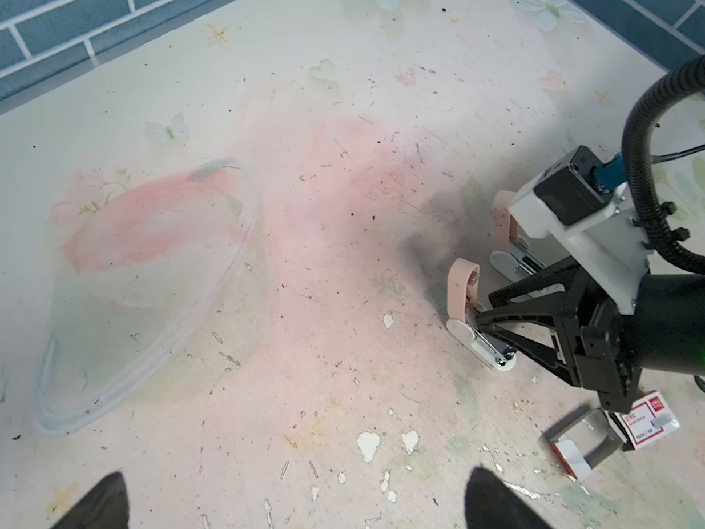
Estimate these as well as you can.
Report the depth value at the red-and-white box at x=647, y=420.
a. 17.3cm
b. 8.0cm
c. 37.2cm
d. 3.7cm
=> c
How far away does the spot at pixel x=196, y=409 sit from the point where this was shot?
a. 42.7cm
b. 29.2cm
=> b
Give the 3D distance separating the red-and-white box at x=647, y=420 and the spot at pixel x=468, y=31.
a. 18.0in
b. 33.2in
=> a
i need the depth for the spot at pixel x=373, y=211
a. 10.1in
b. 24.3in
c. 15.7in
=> c
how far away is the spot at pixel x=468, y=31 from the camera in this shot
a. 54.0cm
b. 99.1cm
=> a
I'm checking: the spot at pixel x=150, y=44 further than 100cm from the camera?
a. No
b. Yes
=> a
